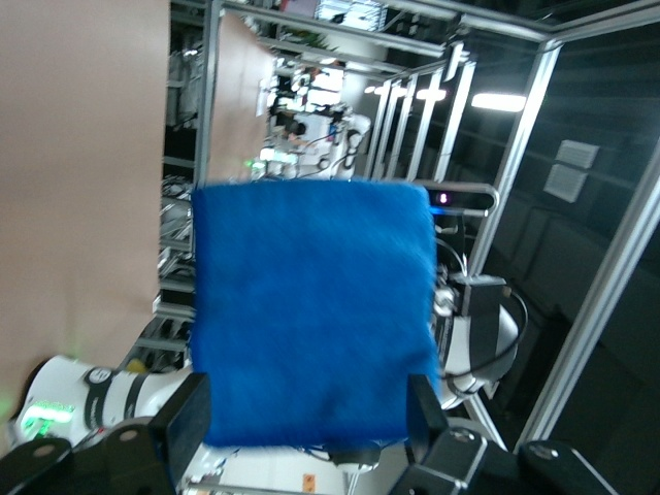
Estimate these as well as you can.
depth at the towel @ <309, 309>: 6.6 in
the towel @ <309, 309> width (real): 3.9 in
